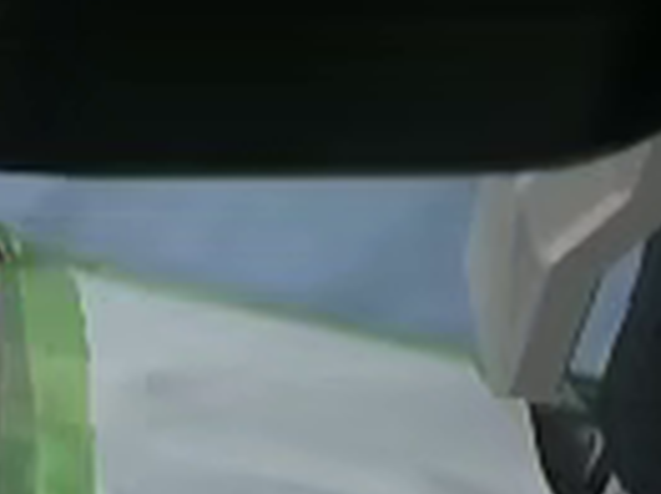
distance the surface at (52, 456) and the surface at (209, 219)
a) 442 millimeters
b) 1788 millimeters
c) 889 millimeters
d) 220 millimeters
a)

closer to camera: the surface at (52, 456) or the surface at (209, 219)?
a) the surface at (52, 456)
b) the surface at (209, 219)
a)

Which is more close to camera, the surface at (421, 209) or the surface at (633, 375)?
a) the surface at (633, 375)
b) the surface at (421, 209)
a)

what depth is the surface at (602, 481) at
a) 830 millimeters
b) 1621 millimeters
a)

